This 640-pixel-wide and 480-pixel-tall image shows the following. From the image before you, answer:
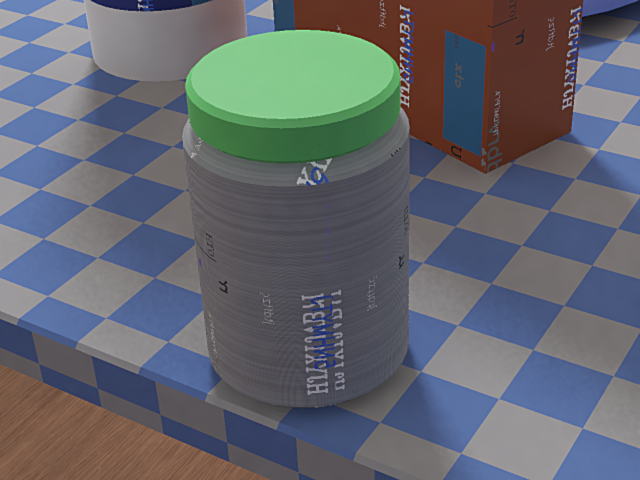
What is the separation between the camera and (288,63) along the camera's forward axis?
36.3cm

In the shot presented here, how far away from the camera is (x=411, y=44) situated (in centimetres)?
52.7

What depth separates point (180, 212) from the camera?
19.88 inches

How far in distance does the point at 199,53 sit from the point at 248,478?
102.6 centimetres

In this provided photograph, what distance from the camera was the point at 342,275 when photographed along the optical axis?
36.0 centimetres

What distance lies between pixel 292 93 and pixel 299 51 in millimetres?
30

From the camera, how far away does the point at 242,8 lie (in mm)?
632

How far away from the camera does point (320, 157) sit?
0.34 metres

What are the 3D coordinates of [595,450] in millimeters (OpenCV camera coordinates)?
(90, 69, 374)

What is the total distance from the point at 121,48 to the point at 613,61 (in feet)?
0.86

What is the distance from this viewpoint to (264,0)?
70.4 cm

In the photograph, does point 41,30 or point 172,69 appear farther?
point 41,30

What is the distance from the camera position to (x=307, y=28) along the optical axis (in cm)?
58.8

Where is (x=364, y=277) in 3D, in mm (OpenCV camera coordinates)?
(14, 12, 365)

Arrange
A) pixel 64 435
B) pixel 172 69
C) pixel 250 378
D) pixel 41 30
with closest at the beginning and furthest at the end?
pixel 250 378, pixel 172 69, pixel 41 30, pixel 64 435

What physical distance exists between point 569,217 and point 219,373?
0.577ft

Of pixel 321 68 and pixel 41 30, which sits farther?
pixel 41 30
